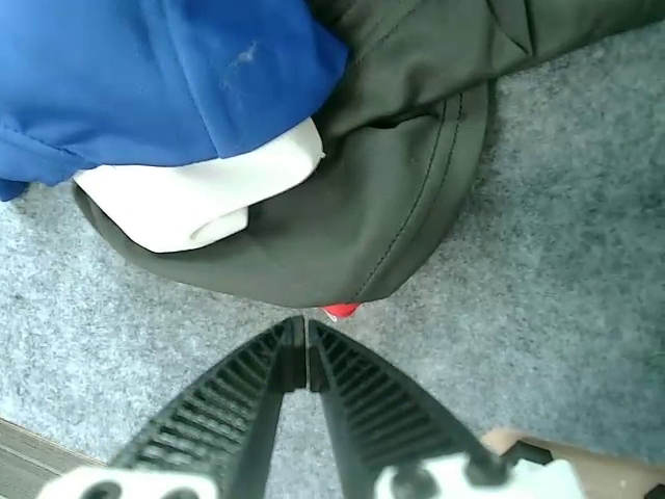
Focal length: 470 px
I'm wondering how far the olive shirt @ x=343, y=198 is from the point at x=123, y=420.
Estimated: 0.19 m.
How far are the point at x=552, y=283 and the point at x=291, y=70 from each other?
Roughly 0.13 m.
Give the depth of the olive shirt @ x=343, y=198 relative to the camera.
The olive shirt @ x=343, y=198 sits about 0.18 m away.
Tell me: the point at x=291, y=70 or the point at x=111, y=403, which is nearer the camera?
The point at x=291, y=70.
In this picture, how far from the camera is the point at x=552, y=283?
It's 0.19 m away.
How far does the point at x=298, y=203 lie from the point of view of this shot?
It's about 0.19 m away.
Figure out the depth difference between the point at x=123, y=420 and the closer point at x=653, y=426
Close to 0.08 m.
Say the depth of the point at x=557, y=340.
About 0.19 m.
